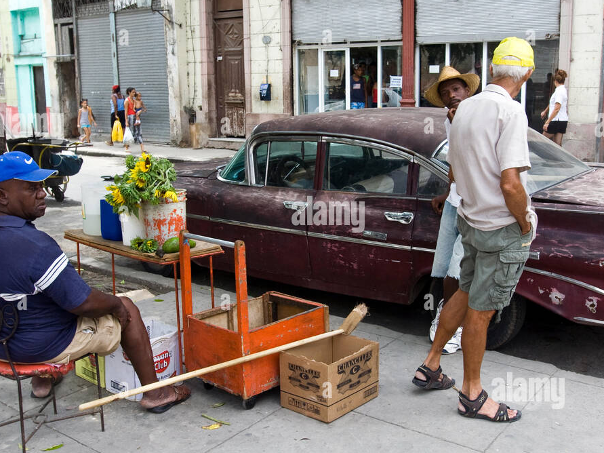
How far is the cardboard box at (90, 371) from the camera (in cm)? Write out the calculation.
Edge pixels: (102, 356), (102, 388)
True size: about 20.1 cm
Size in pixels = 388 - 356 = 32 px
Focal length: about 720 px
Depth = focal length * true size / size in pixels = 720 * 20.1 / 32 = 452.3 cm
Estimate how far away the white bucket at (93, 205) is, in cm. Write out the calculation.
Edge pixels: (94, 183), (94, 236)
True size: about 34.5 cm
Size in pixels = 236 - 183 = 53 px
Depth = focal length * true size / size in pixels = 720 * 34.5 / 53 = 468.7 cm
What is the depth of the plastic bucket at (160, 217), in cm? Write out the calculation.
Edge pixels: (185, 190), (145, 237)
True size: about 36.5 cm
Size in pixels = sqrt((185 - 145)^2 + (237 - 190)^2) = 62 px
Depth = focal length * true size / size in pixels = 720 * 36.5 / 62 = 423.9 cm
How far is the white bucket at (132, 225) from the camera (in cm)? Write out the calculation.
Edge pixels: (125, 211), (130, 245)
True size: about 20.6 cm
Size in pixels = sqrt((130 - 125)^2 + (245 - 211)^2) = 34 px
Depth = focal length * true size / size in pixels = 720 * 20.6 / 34 = 436.2 cm
